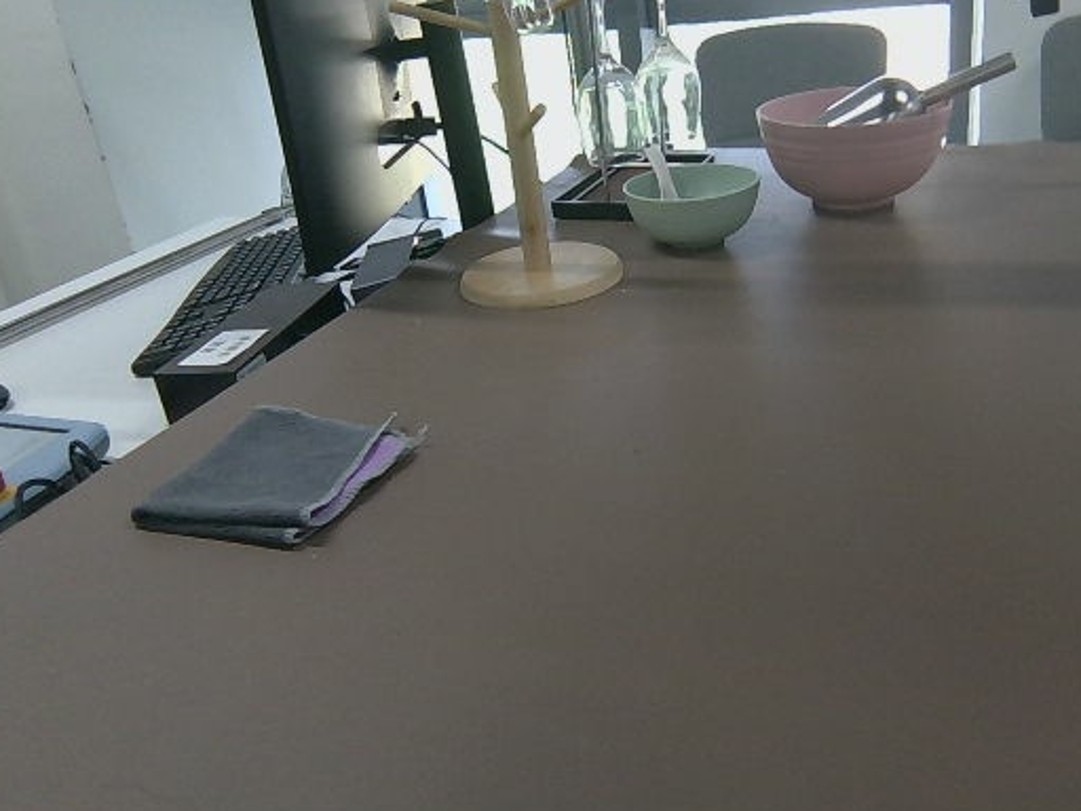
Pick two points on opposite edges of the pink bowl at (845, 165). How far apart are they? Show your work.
Real span ≈ 16.9 cm
Edges: (763, 138), (933, 162)
Span in the image = sqrt((933 - 763)^2 + (162 - 138)^2) = 172 px
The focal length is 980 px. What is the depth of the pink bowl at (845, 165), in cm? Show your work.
Distance = focal length * real span / span in the image = 980 * 16.9 / 172 = 96.3 cm
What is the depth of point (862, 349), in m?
0.70
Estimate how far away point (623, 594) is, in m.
0.48
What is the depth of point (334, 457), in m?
0.61
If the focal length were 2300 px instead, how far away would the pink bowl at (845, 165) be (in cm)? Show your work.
Distance = focal length * real span / span in the image = 2300 * 16.9 / 172 = 226.0 cm
